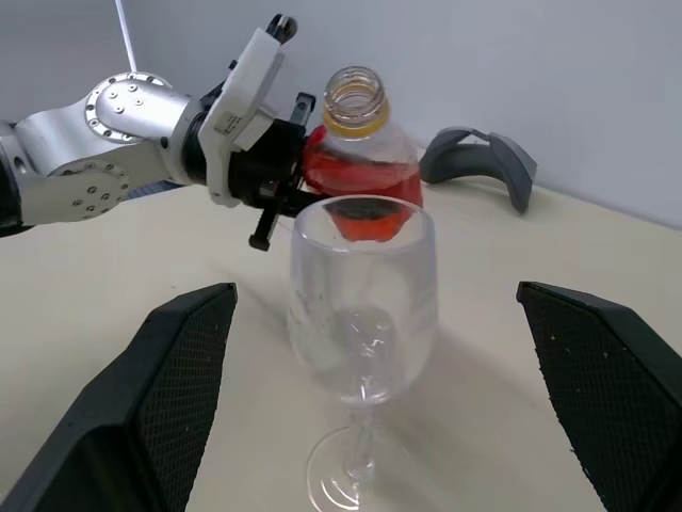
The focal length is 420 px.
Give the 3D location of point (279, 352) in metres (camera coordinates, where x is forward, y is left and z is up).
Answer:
(0.346, 0.045, -0.079)

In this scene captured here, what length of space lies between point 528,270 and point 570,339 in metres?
0.39

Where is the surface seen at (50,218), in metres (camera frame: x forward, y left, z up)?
(0.271, 0.185, 0.025)

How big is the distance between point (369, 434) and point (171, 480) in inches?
7.93

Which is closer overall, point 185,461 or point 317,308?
point 185,461

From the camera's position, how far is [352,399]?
0.18m

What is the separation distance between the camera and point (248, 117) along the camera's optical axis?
207mm

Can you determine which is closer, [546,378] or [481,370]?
[546,378]

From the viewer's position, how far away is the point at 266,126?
0.22 metres

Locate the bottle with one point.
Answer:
(358, 160)

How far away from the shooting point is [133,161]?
0.863ft

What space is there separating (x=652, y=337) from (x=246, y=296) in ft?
1.22

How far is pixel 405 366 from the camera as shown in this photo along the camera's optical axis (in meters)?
0.18

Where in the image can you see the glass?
[362, 277]

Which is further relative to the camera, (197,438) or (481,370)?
(481,370)

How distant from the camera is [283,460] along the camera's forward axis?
26.5cm

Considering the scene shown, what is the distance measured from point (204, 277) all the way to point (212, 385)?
0.37 metres

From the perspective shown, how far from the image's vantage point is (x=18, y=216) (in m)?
0.26

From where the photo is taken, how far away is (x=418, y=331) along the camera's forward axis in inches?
6.78
